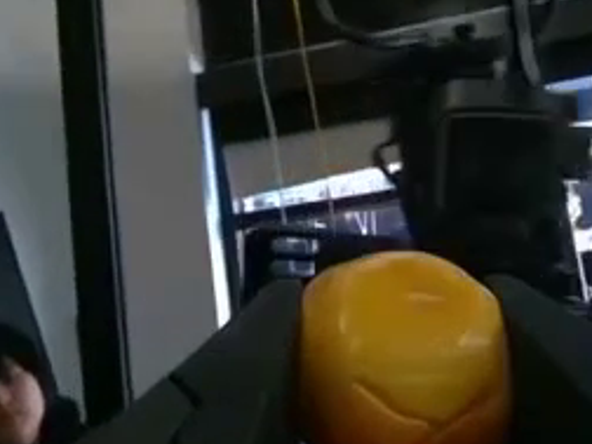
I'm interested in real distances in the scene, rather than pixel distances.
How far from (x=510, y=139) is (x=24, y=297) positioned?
3354 mm

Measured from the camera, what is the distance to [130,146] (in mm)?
3678

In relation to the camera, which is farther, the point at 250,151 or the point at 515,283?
the point at 250,151

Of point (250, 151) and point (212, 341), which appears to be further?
point (250, 151)

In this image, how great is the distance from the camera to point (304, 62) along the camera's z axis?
3617 millimetres

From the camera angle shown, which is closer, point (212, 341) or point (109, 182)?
point (212, 341)

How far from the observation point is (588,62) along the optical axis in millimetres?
3371

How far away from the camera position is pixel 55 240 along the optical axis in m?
3.63

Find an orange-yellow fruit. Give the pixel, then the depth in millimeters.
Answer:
(407, 367), 88 millimeters

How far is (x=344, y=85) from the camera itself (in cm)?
366.4

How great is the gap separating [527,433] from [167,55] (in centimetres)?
375.8

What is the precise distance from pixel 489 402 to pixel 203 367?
0.114ft

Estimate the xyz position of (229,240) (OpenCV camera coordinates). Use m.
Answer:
(-0.330, 0.089, 3.870)

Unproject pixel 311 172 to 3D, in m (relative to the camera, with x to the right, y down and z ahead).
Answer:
(0.081, -0.248, 3.748)

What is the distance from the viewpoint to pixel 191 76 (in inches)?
145.07

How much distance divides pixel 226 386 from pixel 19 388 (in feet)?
4.69

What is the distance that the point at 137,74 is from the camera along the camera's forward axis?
12.133 ft

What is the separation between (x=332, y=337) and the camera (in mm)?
91
